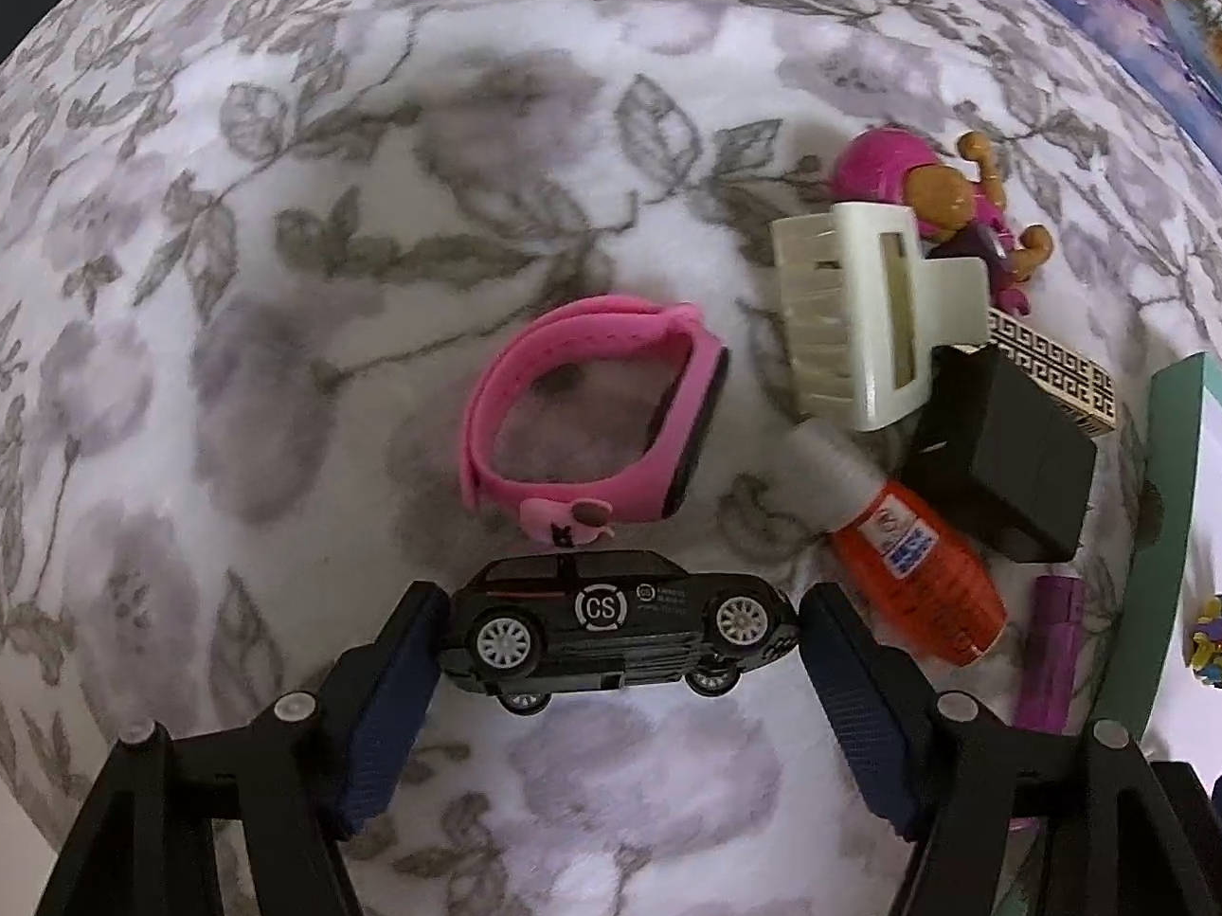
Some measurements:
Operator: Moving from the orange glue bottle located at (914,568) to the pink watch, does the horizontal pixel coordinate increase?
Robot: No.
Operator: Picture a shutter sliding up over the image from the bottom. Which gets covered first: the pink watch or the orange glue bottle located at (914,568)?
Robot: The orange glue bottle.
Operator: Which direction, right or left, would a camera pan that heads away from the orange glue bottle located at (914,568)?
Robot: Left.
